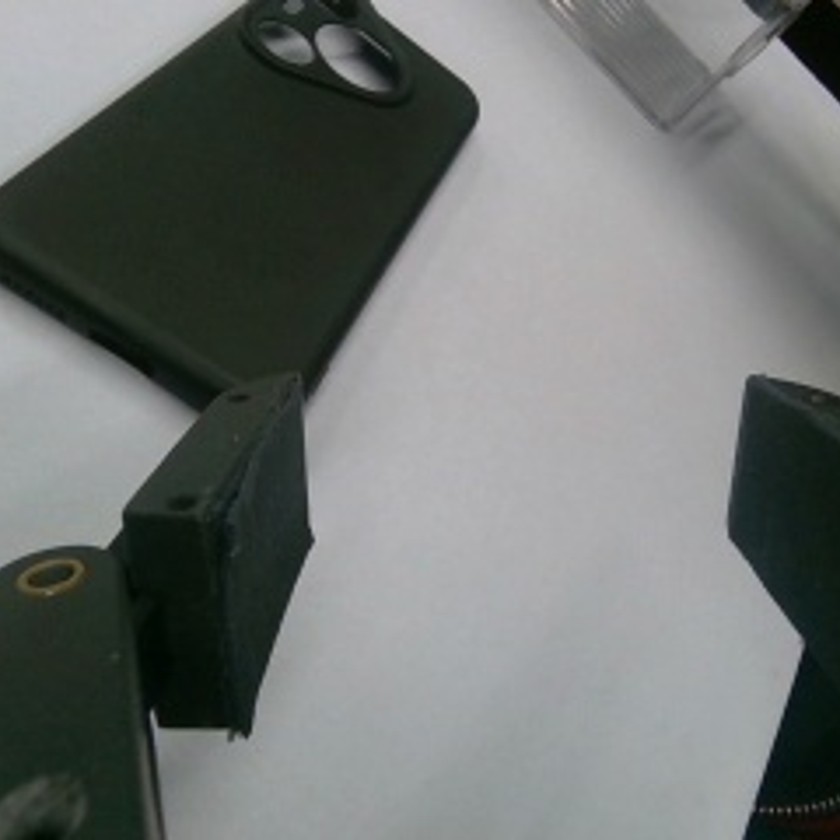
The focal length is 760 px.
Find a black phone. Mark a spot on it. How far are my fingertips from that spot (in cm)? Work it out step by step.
Where the fingertips would meet: pixel (512, 433), depth ≈ 11.2 cm
Black phone: pixel (201, 229), depth ≈ 17.8 cm
Ahead = object depth - fingertip depth = 17.8 - 11.2 = 6.6 cm
Right of the fingertips ≈ -6.7 cm
Down from the fingertips ≈ -4.7 cm
Total distance = √(ahead² + right² + down²) = √(6.6² + (-6.7)² + (-4.7)²) = 10.5 cm
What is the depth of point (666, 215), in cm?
31.7
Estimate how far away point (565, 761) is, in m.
0.176
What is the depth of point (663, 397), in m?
0.258
